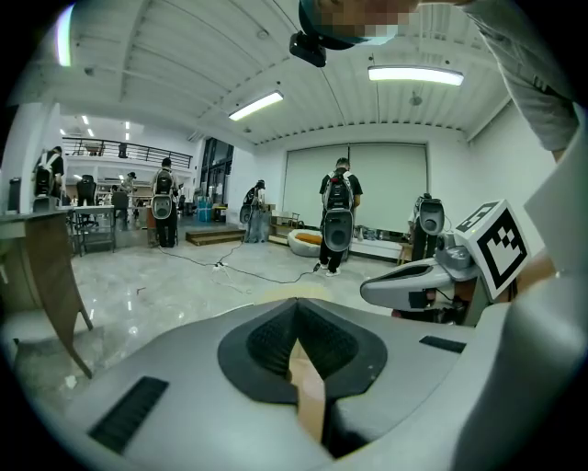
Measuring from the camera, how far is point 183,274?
143.4 centimetres

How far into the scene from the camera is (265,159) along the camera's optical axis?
13.809ft

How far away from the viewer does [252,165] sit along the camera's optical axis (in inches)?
178.49

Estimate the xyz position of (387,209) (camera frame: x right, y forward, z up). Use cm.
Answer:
(210.3, 281.1, 50.8)

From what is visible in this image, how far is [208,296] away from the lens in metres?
1.136

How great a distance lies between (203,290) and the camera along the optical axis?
1.221 m

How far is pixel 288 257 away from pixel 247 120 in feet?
11.317

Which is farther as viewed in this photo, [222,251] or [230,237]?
[230,237]

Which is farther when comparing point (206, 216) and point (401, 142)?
point (206, 216)

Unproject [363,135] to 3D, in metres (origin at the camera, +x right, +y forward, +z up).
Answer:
(1.588, 2.661, 2.237)

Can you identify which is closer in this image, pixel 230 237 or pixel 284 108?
pixel 284 108

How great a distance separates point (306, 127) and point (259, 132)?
1358 mm

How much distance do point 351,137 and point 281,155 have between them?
2.053 m

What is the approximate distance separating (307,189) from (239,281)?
303.0 cm

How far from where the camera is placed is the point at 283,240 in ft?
11.598

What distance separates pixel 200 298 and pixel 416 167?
436.6cm

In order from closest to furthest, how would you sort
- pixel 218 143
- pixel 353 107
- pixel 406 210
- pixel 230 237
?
pixel 353 107, pixel 406 210, pixel 230 237, pixel 218 143

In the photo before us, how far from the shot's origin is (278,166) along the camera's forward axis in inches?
155.77

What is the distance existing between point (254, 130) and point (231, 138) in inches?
31.99

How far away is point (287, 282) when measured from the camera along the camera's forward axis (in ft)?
5.314

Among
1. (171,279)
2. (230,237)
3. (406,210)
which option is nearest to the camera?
(171,279)

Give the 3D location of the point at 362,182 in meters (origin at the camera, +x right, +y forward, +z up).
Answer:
(1.617, 3.045, 1.178)

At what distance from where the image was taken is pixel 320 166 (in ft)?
11.527
